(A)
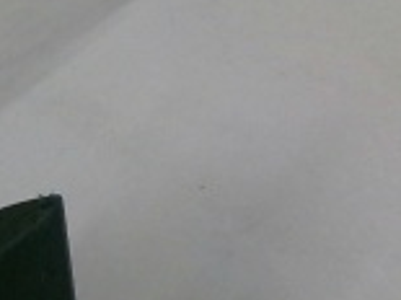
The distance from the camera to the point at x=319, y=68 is 18.0 cm.
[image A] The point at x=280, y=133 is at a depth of 16.3 cm.
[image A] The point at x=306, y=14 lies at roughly 19.8 cm from the camera.
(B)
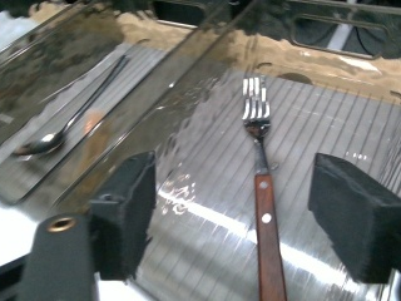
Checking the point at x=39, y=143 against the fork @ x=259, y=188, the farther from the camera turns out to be the point at x=39, y=143.
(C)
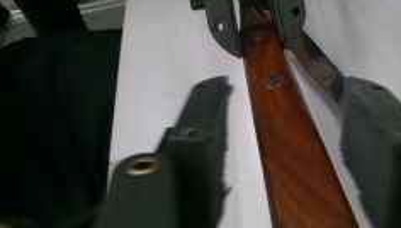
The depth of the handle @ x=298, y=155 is 7.3 cm.
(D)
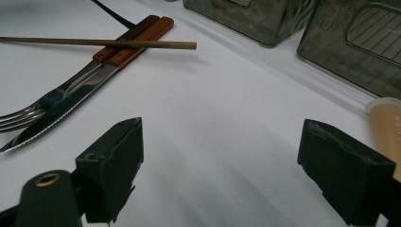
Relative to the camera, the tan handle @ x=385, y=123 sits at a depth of 13.8 cm.
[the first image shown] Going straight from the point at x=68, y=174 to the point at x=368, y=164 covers 8.2 cm.
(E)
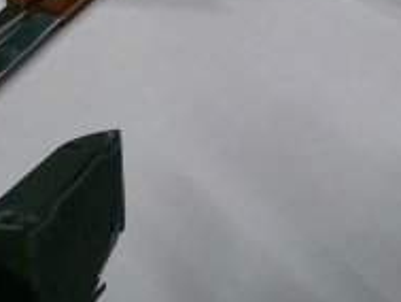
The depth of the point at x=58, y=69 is 19.9 cm.
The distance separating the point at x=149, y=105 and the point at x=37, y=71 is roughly 5.6 cm.
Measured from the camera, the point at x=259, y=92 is 17.5 cm away.
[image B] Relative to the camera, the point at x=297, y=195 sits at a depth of 20.7 cm.
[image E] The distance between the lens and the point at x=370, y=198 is 14.1 cm.
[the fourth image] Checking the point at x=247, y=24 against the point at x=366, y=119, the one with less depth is the point at x=366, y=119.
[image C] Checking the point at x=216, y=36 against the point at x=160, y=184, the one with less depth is the point at x=160, y=184.
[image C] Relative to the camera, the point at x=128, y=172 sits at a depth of 7.2 cm.
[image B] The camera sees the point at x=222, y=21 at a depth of 27.1 cm.
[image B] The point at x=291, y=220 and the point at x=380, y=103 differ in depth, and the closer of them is the point at x=291, y=220.
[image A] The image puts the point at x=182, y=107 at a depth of 17.1 cm.
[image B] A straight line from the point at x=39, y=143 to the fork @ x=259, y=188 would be 22.2 cm long.
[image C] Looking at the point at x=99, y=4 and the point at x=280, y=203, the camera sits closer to the point at x=280, y=203.
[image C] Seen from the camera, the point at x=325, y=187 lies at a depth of 6.6 cm.
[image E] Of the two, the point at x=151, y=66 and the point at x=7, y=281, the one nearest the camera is the point at x=7, y=281.
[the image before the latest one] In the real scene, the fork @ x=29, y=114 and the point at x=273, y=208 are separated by 18.9 cm, point to point.
